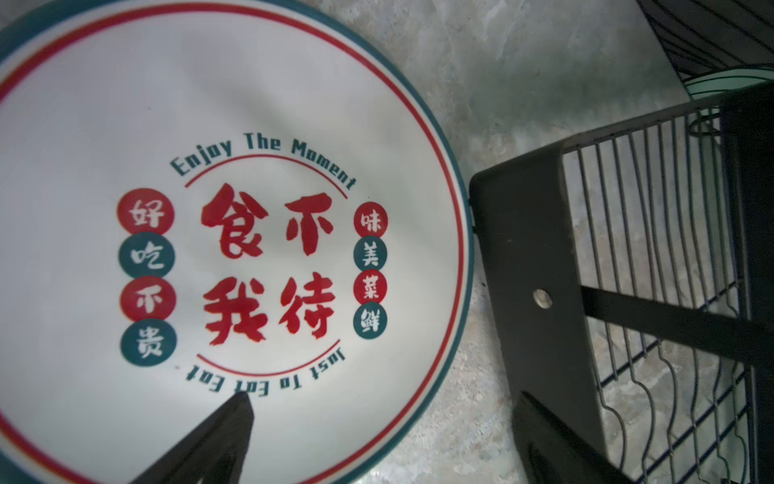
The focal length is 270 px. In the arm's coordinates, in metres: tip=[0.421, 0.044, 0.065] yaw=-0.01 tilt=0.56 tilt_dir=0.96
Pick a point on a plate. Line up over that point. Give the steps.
Plate: at (235, 240)
Spot straight below the gripper: (347, 352)
Error right in the image: about -0.052 m
Error up in the image: about 0.054 m
Image right, in the arm's axes = (cos(yaw), sin(yaw)) = (cos(-0.01), sin(-0.01)) = (1.000, -0.010)
Image up, in the arm's axes = (-sin(yaw), cos(yaw)) = (0.010, 1.000)
Move = error right * image right + error up * image up = -0.052 * (1.000, -0.010) + 0.054 * (0.010, 1.000) = (-0.051, 0.055) m
Target = tip + move = (0.421, 0.044) + (-0.051, 0.055) = (0.370, 0.099) m
Length of the move = sqrt((-0.051)^2 + 0.055^2) = 0.075 m
Already lined up (within 0.02 m)? 0.075 >= 0.02, so no
